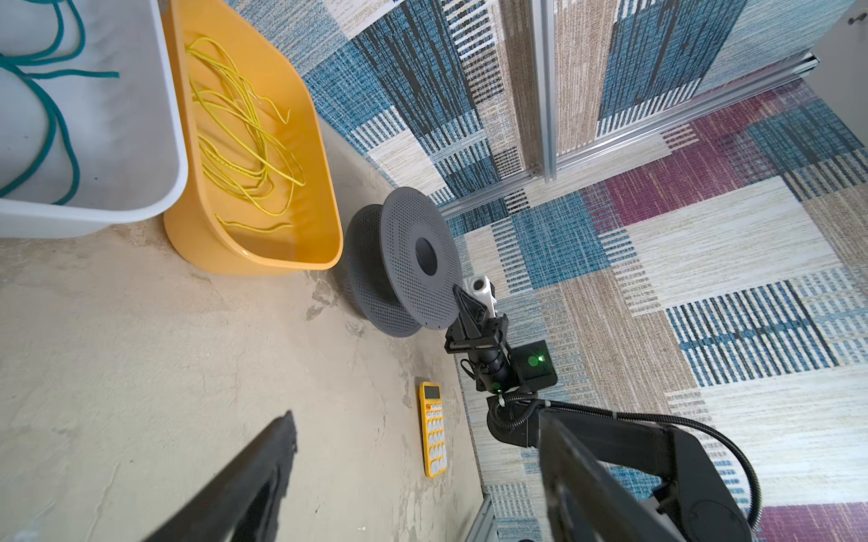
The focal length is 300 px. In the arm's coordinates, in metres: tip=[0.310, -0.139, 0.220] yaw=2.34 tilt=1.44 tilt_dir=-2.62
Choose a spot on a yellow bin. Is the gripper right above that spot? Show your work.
Yellow bin: at (230, 251)
Going straight down, the gripper lands at: (67, 513)
Offset right in the image ≈ -0.023 m (measured parallel to the ground, though from here the point appears right of the landing spot)
Offset up in the image ≈ 0.137 m
Image right, in the arm's axes = (cos(yaw), sin(yaw)) = (cos(2.34), sin(2.34)) = (-0.696, 0.718)
Image up, in the arm's axes = (-sin(yaw), cos(yaw)) = (-0.718, -0.696)
Move = offset right × image right + offset up × image up = -0.023 × (-0.696, 0.718) + 0.137 × (-0.718, -0.696) = (-0.082, -0.112) m
Goal = tip + move = (0.310, -0.139) + (-0.082, -0.112) = (0.228, -0.251) m
Distance to move = √((-0.082)² + (-0.112)²) = 0.139 m
Lined up (within 0.02 m)? 0.139 ≥ 0.02, so no
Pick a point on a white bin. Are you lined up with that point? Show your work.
White bin: at (119, 114)
Going straight down, the gripper lands at: (67, 513)
Offset right in the image ≈ -0.123 m (measured parallel to the ground, though from here the point appears right of the landing spot)
Offset up in the image ≈ 0.197 m
Image right, in the arm's axes = (cos(yaw), sin(yaw)) = (cos(2.34), sin(2.34)) = (-0.696, 0.718)
Image up, in the arm's axes = (-sin(yaw), cos(yaw)) = (-0.718, -0.696)
Move = offset right × image right + offset up × image up = -0.123 × (-0.696, 0.718) + 0.197 × (-0.718, -0.696) = (-0.056, -0.225) m
Goal = tip + move = (0.310, -0.139) + (-0.056, -0.225) = (0.254, -0.364) m
Distance to move = √((-0.056)² + (-0.225)²) = 0.232 m
Lined up (within 0.02 m)? 0.232 ≥ 0.02, so no
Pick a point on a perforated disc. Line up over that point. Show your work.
Perforated disc: at (420, 253)
Going straight down, the gripper lands at: (67, 513)
Offset right in the image ≈ 0.182 m
Offset up in the image ≈ 0.312 m
Image right, in the arm's axes = (cos(yaw), sin(yaw)) = (cos(2.34), sin(2.34)) = (-0.696, 0.718)
Image up, in the arm's axes = (-sin(yaw), cos(yaw)) = (-0.718, -0.696)
Move = offset right × image right + offset up × image up = 0.182 × (-0.696, 0.718) + 0.312 × (-0.718, -0.696) = (-0.351, -0.086) m
Goal = tip + move = (0.310, -0.139) + (-0.351, -0.086) = (-0.041, -0.225) m
Distance to move = √((-0.351)² + (-0.086)²) = 0.361 m
Lined up before the move (within 0.02 m)? 0.361 ≥ 0.02, so no
